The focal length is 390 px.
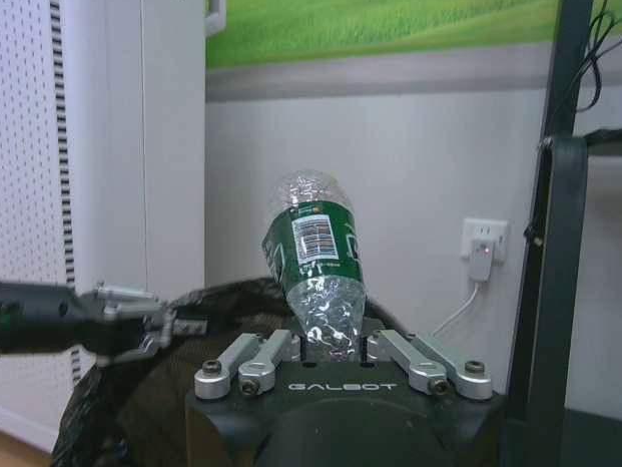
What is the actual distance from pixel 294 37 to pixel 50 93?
0.575 metres

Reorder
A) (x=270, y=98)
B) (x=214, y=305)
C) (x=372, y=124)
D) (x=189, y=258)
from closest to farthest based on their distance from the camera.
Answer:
1. (x=214, y=305)
2. (x=189, y=258)
3. (x=372, y=124)
4. (x=270, y=98)

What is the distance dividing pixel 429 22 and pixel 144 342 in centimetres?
80.5

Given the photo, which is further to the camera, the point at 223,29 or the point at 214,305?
the point at 223,29

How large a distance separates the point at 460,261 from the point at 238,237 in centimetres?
56.1

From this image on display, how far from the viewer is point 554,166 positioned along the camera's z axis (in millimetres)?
531

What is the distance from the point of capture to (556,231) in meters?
0.520

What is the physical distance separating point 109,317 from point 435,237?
70.0cm

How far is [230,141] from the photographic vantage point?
1026 mm

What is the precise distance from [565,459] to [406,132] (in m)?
0.652

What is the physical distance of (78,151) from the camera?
525 mm

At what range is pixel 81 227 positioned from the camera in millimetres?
542

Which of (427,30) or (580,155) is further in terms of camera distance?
(427,30)

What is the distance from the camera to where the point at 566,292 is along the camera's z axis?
51.0cm

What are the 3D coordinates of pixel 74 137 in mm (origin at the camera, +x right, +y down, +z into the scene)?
(-317, -128, 522)

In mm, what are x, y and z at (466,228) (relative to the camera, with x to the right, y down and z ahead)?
(325, -9, 818)

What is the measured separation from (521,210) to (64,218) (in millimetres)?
798

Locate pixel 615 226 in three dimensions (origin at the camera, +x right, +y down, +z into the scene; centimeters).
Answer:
(56.1, -1.2, 71.7)

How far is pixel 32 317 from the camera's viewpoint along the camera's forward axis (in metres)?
0.263

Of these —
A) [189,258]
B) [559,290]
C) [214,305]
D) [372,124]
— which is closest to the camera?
[214,305]

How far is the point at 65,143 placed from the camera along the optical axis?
1.727 ft

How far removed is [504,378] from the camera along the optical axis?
82.8cm

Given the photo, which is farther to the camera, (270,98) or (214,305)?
(270,98)
